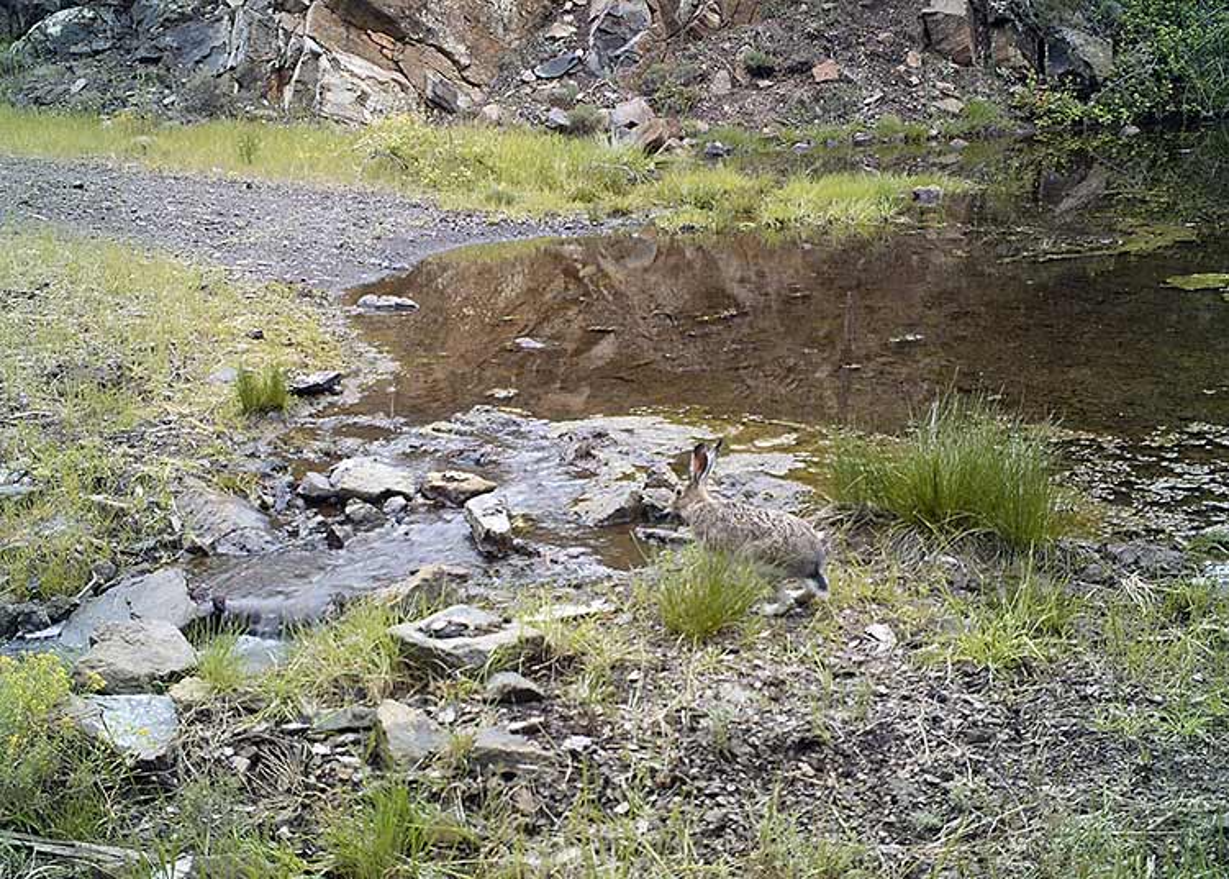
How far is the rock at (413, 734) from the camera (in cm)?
304.3
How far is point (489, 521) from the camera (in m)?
4.773
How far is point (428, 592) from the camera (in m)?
4.098
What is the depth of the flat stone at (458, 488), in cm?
532.0
